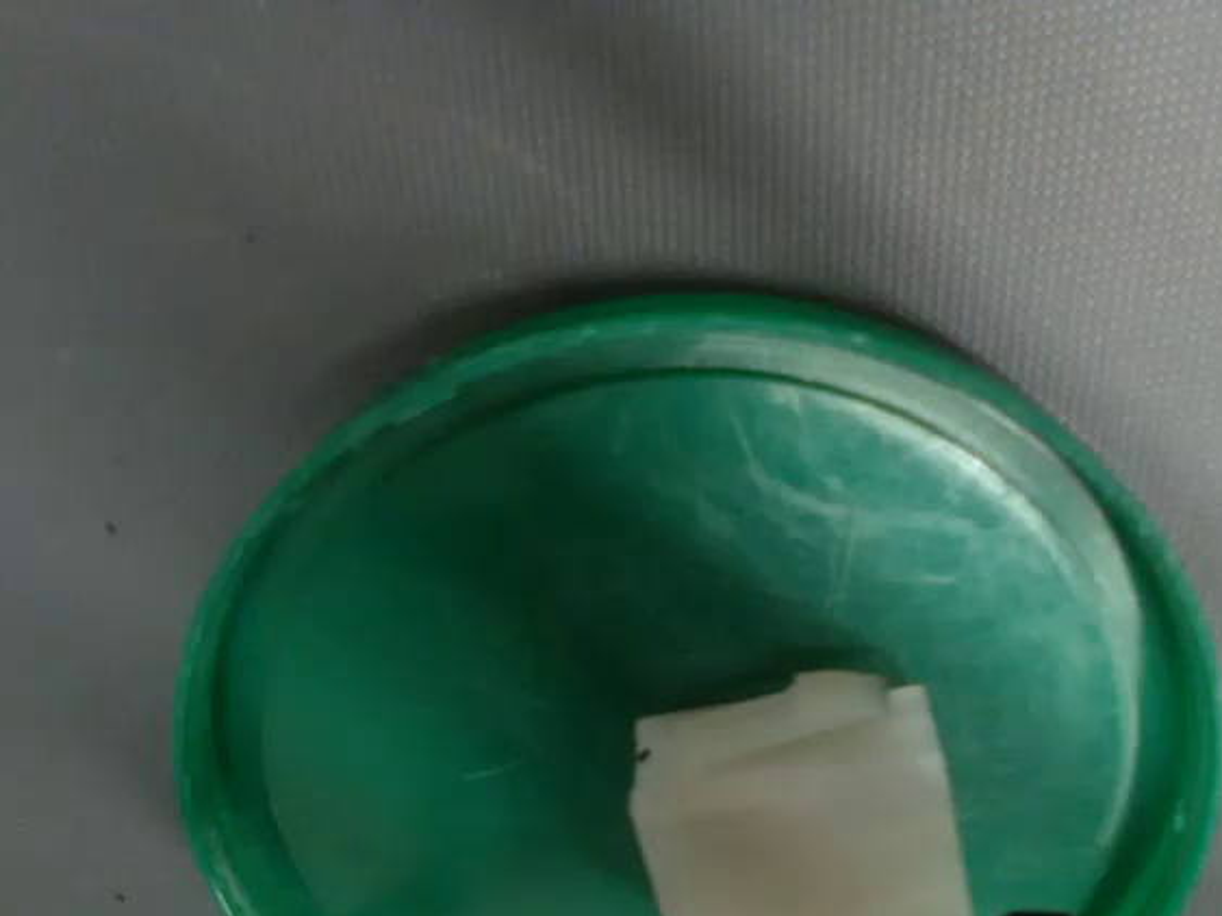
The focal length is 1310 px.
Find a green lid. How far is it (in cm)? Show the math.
Pixel: (650, 543)
Opposite edges: (174, 730), (1197, 602)
Size in the image = sqrt((1197 - 174)**2 + (730 - 602)**2) = 1031 px
Real size ~ 8.8 cm
Distance from the camera = focal length * real size / size in the image = 1310 * 8.8 / 1031 = 11.2 cm
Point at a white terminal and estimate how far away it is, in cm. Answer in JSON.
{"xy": [797, 858], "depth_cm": 11.3}
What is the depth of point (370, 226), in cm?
10.3
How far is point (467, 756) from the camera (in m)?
0.119
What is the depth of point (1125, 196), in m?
0.101
